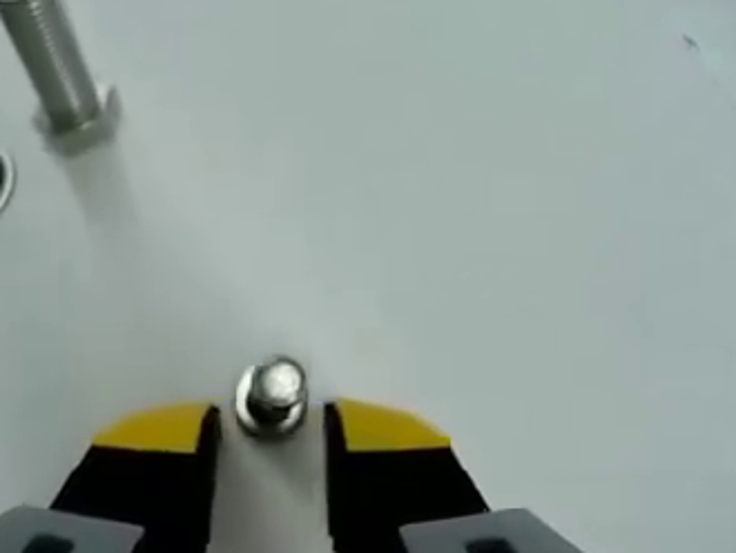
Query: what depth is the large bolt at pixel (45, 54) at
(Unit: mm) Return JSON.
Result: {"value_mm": 104}
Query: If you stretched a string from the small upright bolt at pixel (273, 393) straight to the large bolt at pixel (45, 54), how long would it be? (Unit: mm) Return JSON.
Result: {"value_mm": 121}
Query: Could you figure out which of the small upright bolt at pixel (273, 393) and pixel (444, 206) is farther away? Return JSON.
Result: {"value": "pixel (444, 206)"}
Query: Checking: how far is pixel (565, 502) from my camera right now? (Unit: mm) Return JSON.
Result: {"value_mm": 138}
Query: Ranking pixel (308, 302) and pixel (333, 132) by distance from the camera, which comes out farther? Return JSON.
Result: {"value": "pixel (333, 132)"}
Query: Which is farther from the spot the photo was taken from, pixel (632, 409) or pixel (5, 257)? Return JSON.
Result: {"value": "pixel (632, 409)"}
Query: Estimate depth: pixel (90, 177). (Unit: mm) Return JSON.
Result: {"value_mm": 139}
